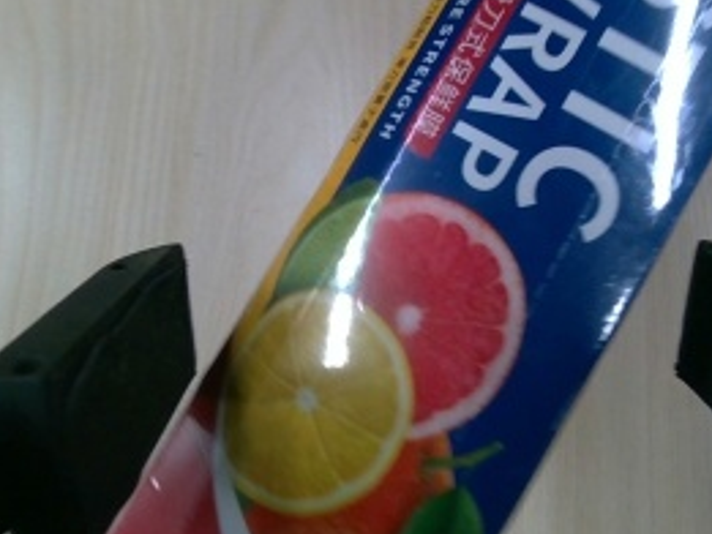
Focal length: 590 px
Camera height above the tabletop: 0.219 meters
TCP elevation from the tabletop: 0.105 meters
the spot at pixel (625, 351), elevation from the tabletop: 0.000 meters
